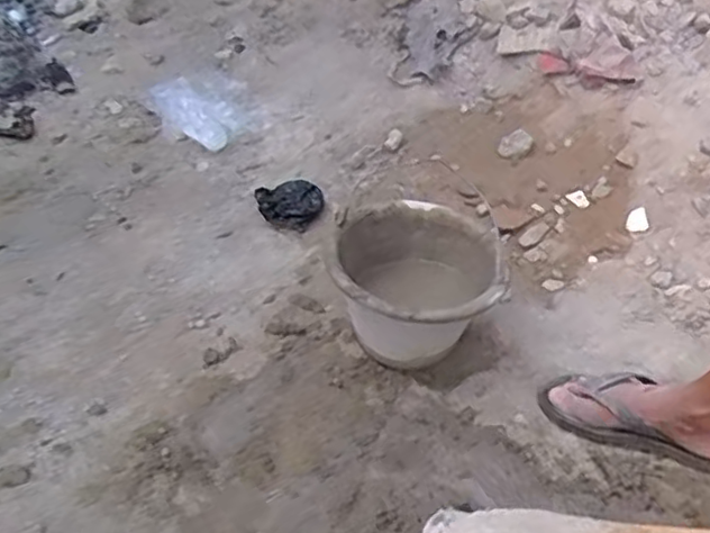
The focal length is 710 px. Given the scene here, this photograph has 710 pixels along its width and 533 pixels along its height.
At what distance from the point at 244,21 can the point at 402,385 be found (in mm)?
1176

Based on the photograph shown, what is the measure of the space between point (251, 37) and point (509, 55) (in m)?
0.661

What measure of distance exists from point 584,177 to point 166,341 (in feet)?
2.710

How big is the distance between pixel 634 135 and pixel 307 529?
0.965m

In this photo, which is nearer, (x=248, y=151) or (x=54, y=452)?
(x=54, y=452)

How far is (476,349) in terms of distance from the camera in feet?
3.587

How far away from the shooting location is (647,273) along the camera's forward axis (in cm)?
117.2

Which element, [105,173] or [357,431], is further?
[105,173]

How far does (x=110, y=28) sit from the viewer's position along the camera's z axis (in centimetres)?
183.4

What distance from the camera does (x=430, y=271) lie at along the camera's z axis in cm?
109.0

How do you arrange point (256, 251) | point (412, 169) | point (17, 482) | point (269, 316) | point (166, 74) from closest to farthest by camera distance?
1. point (17, 482)
2. point (269, 316)
3. point (256, 251)
4. point (412, 169)
5. point (166, 74)

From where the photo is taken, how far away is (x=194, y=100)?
1.606 meters

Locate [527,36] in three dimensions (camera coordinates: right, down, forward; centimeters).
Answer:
(37.8, -50.4, 154.7)

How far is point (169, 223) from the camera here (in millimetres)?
1382

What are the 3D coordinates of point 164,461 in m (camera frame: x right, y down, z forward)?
(-0.244, 0.250, 0.926)

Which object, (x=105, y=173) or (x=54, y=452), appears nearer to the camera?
(x=54, y=452)

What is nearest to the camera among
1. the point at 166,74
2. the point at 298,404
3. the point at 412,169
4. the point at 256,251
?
the point at 298,404

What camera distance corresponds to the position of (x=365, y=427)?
0.986 meters

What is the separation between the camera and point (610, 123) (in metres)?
1.410

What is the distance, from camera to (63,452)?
3.104 ft

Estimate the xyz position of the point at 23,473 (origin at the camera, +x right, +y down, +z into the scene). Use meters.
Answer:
(-0.420, 0.262, 0.916)

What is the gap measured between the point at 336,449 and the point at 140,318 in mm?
402

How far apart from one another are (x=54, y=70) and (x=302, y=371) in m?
1.107
